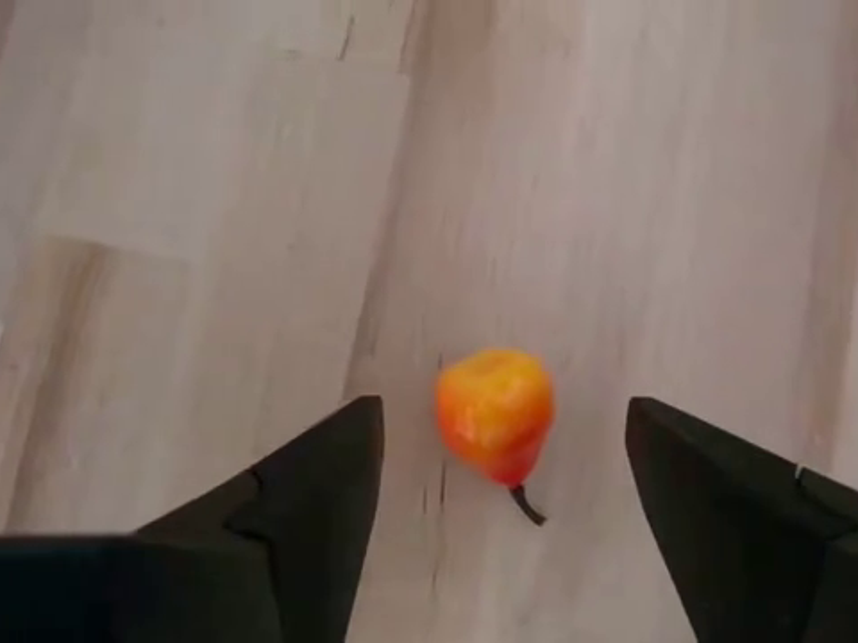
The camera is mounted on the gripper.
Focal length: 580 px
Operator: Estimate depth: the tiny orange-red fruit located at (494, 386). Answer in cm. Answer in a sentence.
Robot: The estimated depth of the tiny orange-red fruit from the camera is 13.4 cm.
